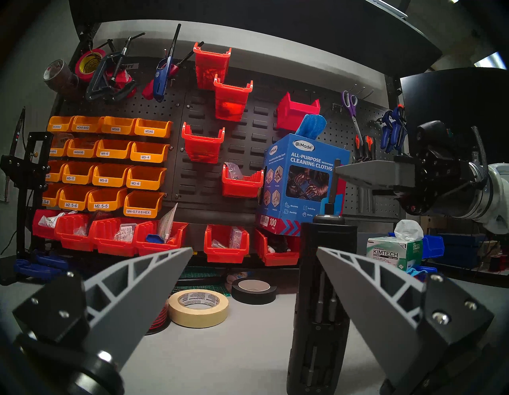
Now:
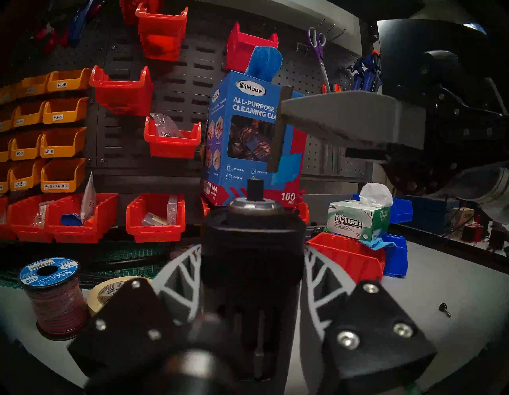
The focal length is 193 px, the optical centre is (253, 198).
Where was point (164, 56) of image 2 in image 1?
[231, 118]
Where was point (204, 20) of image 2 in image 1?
[259, 88]
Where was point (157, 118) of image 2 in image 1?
[229, 166]
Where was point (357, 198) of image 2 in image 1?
[392, 235]
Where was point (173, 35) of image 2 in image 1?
[242, 103]
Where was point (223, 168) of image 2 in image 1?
[282, 204]
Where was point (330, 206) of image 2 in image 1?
[368, 241]
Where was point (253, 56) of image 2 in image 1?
[303, 121]
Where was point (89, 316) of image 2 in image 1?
[171, 315]
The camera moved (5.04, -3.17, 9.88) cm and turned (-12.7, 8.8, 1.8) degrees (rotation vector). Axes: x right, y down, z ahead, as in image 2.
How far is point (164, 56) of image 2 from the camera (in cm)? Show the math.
In image 1: (231, 118)
Lens distortion: too large to triangulate
Estimated depth ≈ 42.3 cm
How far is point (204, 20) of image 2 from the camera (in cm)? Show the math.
In image 1: (259, 88)
Lens distortion: too large to triangulate
Estimated depth ≈ 46.8 cm
